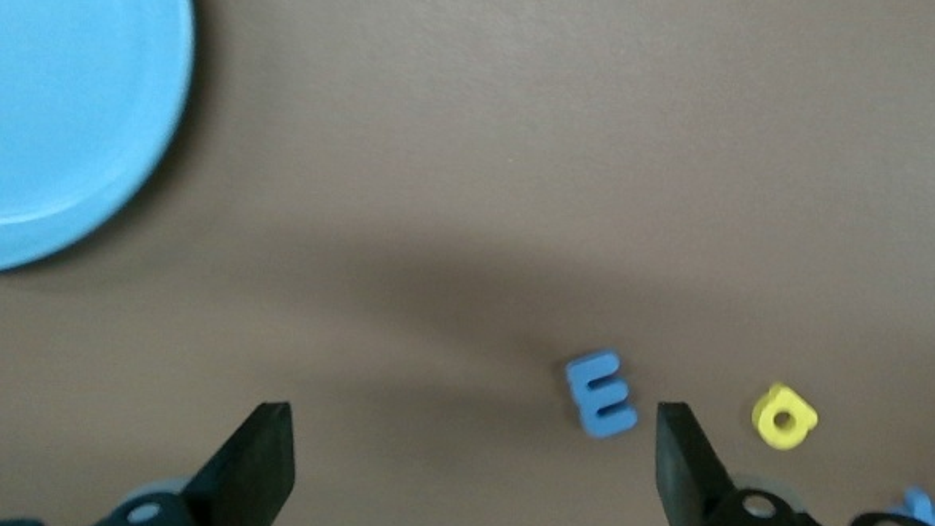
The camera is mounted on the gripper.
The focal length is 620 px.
the blue plate near (x=80, y=34) L/R = Left
the blue plate near (x=80, y=34) observed depth = 25.5cm
